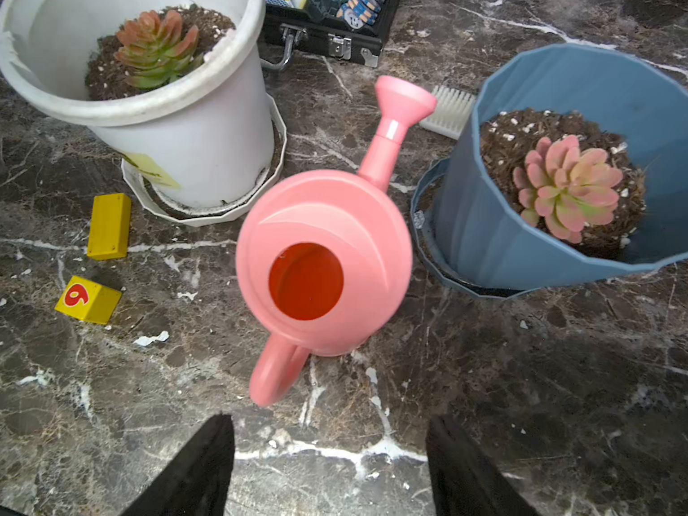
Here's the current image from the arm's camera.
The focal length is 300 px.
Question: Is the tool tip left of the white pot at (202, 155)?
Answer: Nope.

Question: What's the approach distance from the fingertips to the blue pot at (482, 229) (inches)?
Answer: 4.2 inches.

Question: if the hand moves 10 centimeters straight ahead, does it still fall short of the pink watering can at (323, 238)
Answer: Nope.

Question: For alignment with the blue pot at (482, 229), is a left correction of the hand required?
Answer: Nope.

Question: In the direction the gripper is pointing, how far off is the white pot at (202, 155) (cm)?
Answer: 16.7 centimeters.

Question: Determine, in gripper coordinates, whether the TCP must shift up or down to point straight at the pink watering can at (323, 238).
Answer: Up.

